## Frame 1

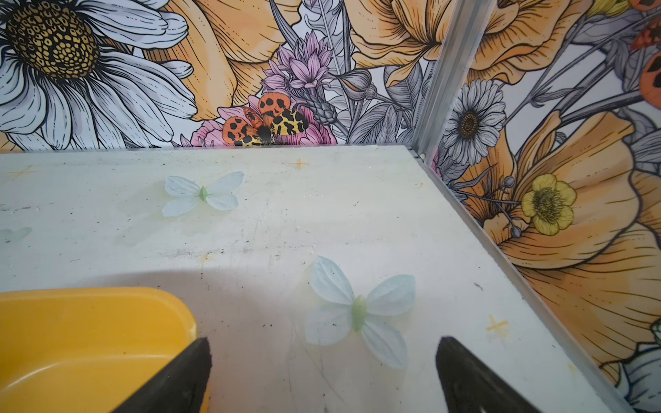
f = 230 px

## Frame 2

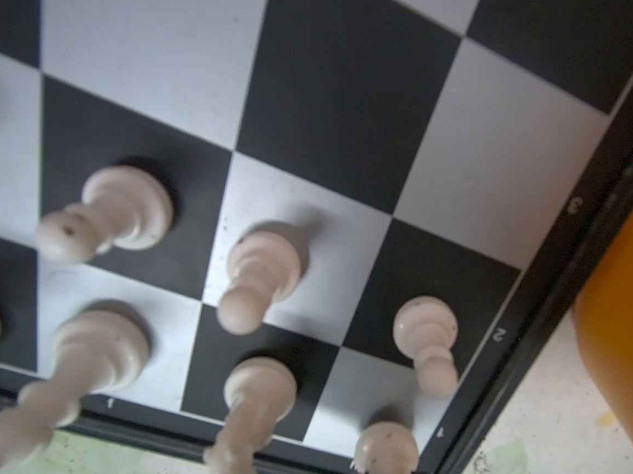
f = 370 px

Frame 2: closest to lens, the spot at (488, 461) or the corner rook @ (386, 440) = the corner rook @ (386, 440)
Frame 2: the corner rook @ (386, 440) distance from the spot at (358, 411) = 0.012 m
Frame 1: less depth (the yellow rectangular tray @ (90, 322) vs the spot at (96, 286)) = the yellow rectangular tray @ (90, 322)
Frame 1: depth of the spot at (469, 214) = 0.383 m
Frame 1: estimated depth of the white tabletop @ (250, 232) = 0.263 m
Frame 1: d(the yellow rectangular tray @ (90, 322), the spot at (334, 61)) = 0.405 m
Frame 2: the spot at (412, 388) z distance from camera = 0.097 m
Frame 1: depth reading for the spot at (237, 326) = 0.189 m
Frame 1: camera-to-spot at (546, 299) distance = 0.274 m
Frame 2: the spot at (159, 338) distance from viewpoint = 0.101 m
